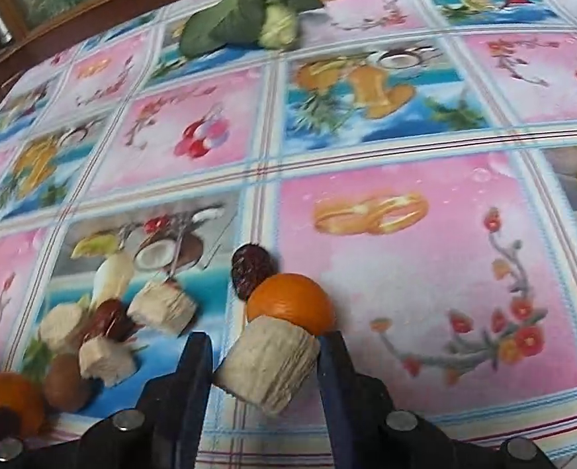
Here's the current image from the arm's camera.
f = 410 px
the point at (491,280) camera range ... 15 cm
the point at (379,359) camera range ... 14 cm
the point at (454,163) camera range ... 20 cm
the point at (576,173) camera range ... 17 cm
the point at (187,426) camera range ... 8 cm
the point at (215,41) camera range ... 35 cm
